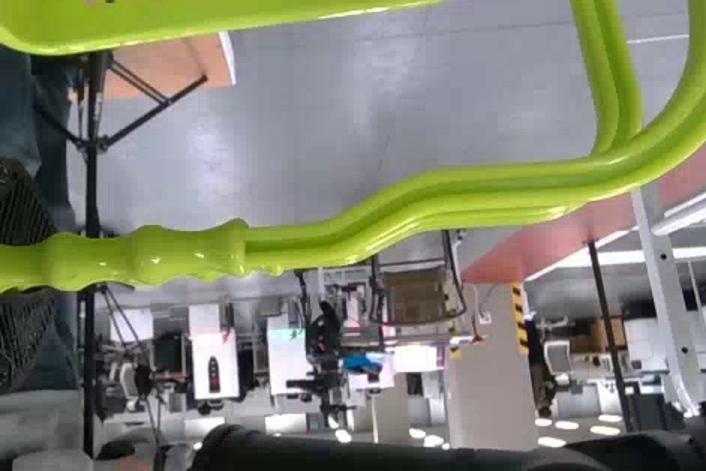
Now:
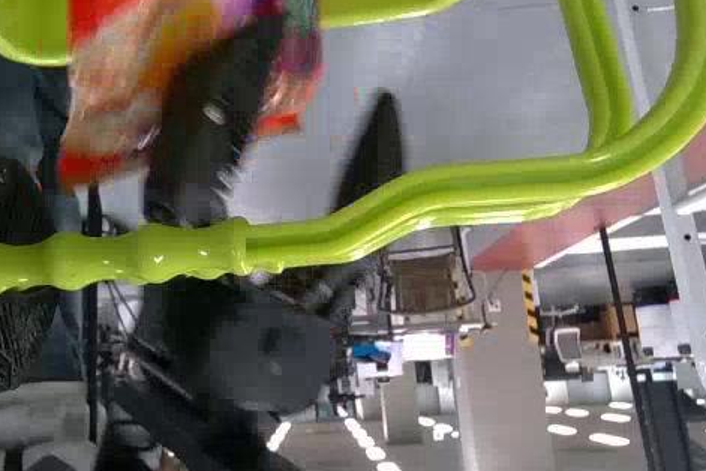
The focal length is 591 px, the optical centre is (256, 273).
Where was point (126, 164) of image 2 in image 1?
moved
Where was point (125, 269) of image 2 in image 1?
moved
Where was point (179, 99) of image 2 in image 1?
moved
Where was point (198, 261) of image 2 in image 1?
moved
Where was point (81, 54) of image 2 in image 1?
moved
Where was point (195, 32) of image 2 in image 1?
moved
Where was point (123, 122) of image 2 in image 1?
moved
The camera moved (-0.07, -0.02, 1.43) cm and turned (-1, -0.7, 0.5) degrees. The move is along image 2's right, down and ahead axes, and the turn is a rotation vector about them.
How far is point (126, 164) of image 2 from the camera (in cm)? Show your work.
Match in image 1: it moved, so can't triangulate
Estimated depth: about 22.4 cm
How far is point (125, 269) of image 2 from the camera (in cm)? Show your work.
Match in image 1: it moved, so can't triangulate
Estimated depth: about 15.5 cm
